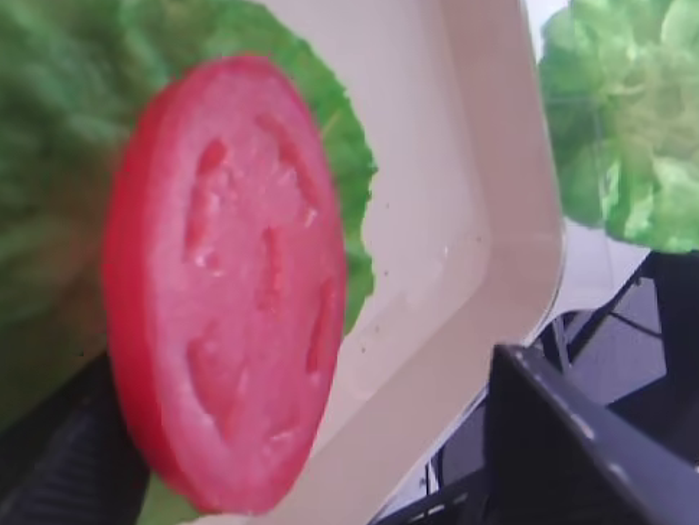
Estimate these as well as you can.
The camera sees the surface at (x=170, y=225) at a depth of 0.088 meters.
Of the surface at (x=653, y=22) and the tomato slice at (x=229, y=343), the camera is closer to the tomato slice at (x=229, y=343).
In this photo, of the surface at (x=358, y=329) and the surface at (x=229, y=38), the one closer to the camera is the surface at (x=229, y=38).
Straight-line distance, the surface at (x=358, y=329) to the tomato slice at (x=229, y=343): 0.121 meters.
The distance from the camera to the surface at (x=32, y=333) is 0.115 meters.
